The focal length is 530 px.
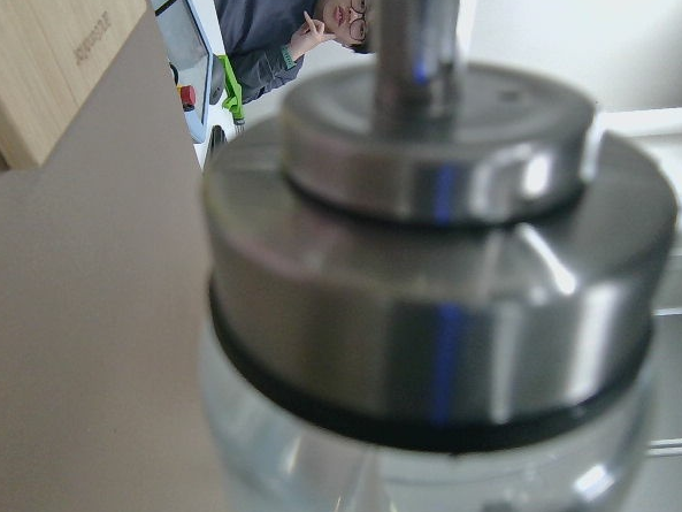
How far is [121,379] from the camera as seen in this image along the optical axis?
403mm

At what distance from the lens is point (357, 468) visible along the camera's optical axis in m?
0.263

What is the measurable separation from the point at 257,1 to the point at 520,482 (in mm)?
1383

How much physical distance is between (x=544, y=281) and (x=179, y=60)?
71.0 cm

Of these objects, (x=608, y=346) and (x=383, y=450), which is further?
(x=608, y=346)

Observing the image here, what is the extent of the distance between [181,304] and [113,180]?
173 millimetres

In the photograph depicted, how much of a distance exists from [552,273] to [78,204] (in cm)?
30.3

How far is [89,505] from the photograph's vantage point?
0.348 m

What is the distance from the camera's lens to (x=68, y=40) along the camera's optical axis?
0.327 metres

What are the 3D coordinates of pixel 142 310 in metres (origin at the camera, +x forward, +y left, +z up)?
(0.449, 0.168, -0.046)

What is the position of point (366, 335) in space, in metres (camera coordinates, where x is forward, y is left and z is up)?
(0.246, -0.012, -0.037)

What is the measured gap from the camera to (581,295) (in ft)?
0.966

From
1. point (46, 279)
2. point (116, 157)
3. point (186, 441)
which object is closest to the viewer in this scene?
point (46, 279)

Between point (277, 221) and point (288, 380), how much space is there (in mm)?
86

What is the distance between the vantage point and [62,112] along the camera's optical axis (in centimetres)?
31.6

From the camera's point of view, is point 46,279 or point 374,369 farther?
point 46,279

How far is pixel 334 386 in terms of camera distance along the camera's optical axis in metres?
0.256

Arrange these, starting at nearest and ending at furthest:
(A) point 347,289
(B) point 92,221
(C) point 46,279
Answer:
(A) point 347,289
(C) point 46,279
(B) point 92,221

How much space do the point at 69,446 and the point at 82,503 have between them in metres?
0.040

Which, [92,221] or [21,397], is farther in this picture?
[92,221]

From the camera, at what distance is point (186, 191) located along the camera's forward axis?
1.909 ft

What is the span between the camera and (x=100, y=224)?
0.388 m

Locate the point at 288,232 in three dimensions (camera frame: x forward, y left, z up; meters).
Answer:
(0.283, 0.028, 0.012)
